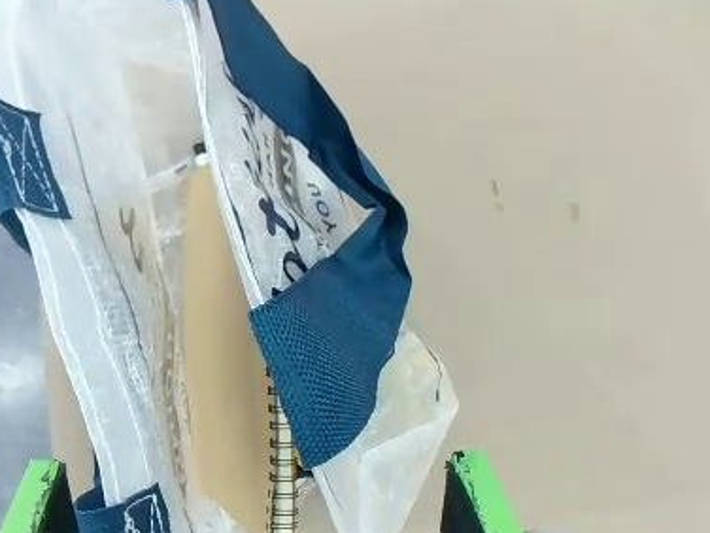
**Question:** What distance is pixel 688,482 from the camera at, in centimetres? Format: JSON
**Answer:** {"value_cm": 44.5}

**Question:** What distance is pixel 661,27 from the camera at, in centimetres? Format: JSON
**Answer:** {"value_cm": 47.2}

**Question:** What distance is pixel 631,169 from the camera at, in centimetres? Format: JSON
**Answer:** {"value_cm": 46.2}

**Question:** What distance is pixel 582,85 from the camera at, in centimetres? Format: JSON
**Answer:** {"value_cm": 46.5}

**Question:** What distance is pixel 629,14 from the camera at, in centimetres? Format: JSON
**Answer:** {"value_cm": 47.2}

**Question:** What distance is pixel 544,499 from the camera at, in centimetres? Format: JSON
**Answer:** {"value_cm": 44.2}

